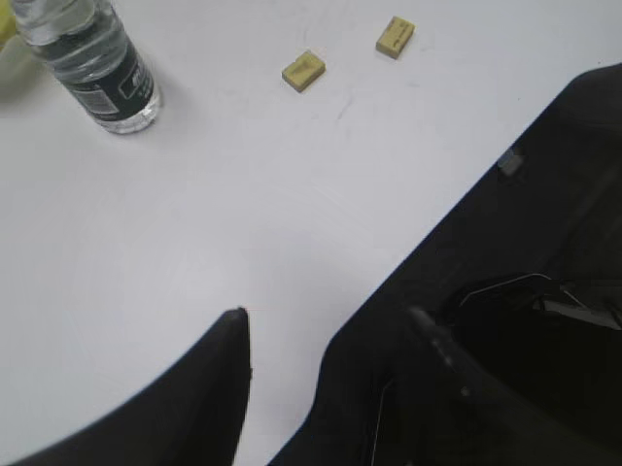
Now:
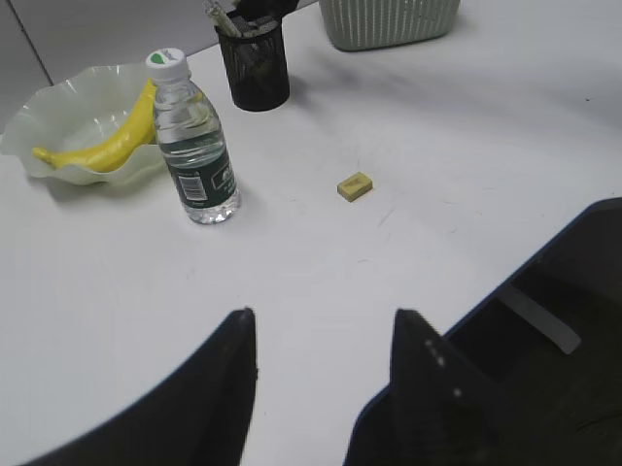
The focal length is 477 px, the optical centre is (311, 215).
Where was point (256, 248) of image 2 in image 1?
[192, 163]
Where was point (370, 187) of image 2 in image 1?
[323, 70]
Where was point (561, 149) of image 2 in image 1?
[545, 0]
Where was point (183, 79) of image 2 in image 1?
out of view
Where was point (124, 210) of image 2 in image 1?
[16, 119]
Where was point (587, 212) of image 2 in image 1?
[568, 89]
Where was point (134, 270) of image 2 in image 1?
[48, 204]
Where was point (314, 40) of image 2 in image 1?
out of view
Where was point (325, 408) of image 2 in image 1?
[292, 349]
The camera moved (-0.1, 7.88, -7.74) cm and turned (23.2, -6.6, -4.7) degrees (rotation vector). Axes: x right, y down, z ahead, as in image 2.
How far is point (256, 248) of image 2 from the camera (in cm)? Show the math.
In image 1: (192, 163)
Lens distortion: small
With the camera's turn undone = (192, 163) rotated by (-23.2, 6.6, 4.7) degrees = (243, 352)
Disparity in y = 352 − 248 = 104 px
Pixels from centre = 352 − 215 = 137 px
Depth = (focal length × move down − pixels from centre × move ahead) / disparity = (477 × 7.88 − 137 × (-7.74)) / 104 = (3758.76 − (-1060.38)) / 104 = 4819.14 / 104 = 46.3 cm
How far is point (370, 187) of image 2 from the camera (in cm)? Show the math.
In image 1: (323, 70)
Lens distortion: small
With the camera's turn undone = (323, 70) rotated by (-23.2, 6.6, 4.7) degrees = (381, 271)
Disparity in y = 271 − 187 = 84 px
Pixels from centre = 271 − 215 = 56 px
Depth = (focal length × move down − pixels from centre × move ahead) / disparity = (477 × 7.88 − 56 × (-7.74)) / 84 = (3758.76 − (-433.44)) / 84 = 4192.2 / 84 = 49.9 cm
